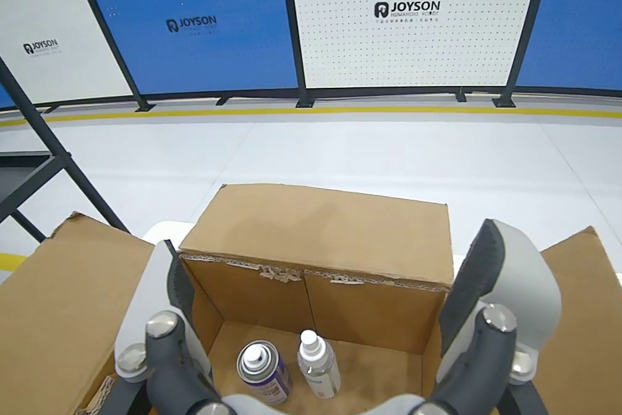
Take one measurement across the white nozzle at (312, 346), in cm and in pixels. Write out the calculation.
Physical size ≈ 2.9 cm
Edge pixels: (312, 330), (312, 360)
Apparent size = 360 - 330 = 30 px
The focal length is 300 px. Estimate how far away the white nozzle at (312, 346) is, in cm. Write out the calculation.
Distance = focal length × physical size / apparent size = 300 × 2.9 / 30 = 29.0 cm
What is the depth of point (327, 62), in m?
2.156
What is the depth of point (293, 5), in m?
1.924
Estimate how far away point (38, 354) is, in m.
0.244
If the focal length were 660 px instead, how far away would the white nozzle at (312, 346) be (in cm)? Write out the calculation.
Distance = focal length × physical size / apparent size = 660 × 2.9 / 30 = 63.8 cm
